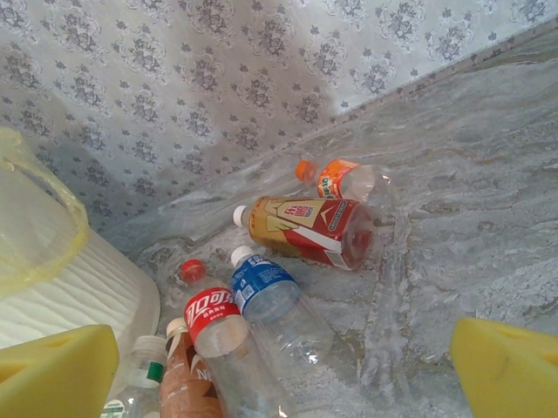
- the spot at pixel x=457, y=172 minus the spot at pixel x=94, y=342 depth: 31 centimeters
- camera-nearest of the spot at pixel x=132, y=99 and the spot at pixel x=449, y=239: the spot at pixel x=449, y=239
- distance camera to the spot at pixel x=53, y=318: 34 centimeters
